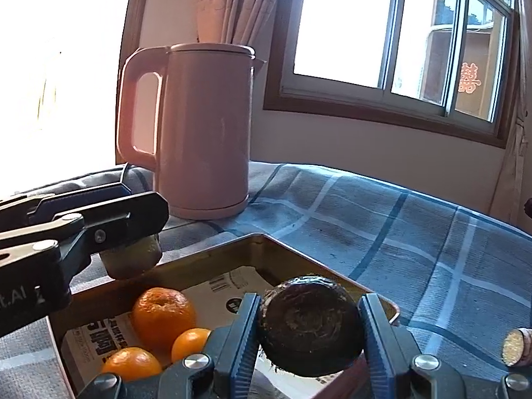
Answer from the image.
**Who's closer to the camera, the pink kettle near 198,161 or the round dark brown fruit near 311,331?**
the round dark brown fruit

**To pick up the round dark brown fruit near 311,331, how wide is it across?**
36 mm

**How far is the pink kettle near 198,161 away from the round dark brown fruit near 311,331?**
334 mm

